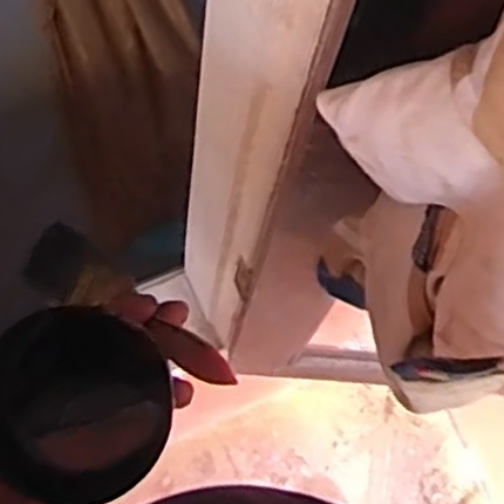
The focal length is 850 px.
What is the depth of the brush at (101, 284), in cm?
49.1
